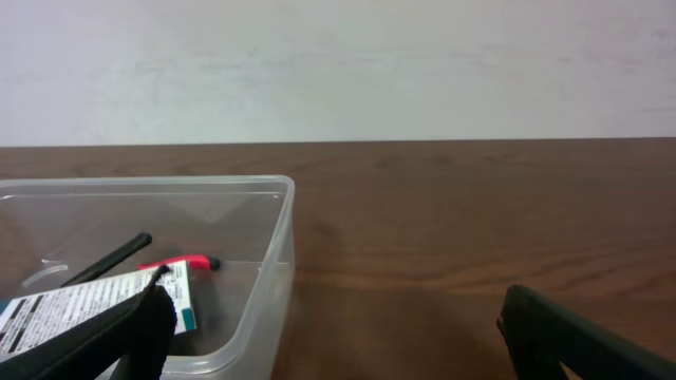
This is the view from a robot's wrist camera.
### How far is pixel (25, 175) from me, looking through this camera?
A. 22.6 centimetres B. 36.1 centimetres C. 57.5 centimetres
C. 57.5 centimetres

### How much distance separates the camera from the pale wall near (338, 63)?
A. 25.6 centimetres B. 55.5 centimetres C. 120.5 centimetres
B. 55.5 centimetres

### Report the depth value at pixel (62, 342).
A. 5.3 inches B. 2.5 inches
B. 2.5 inches

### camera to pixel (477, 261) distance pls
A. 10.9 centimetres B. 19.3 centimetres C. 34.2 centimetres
C. 34.2 centimetres

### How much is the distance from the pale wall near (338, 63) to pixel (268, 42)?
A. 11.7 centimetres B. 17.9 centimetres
A. 11.7 centimetres

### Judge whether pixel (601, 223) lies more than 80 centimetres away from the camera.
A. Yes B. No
B. No

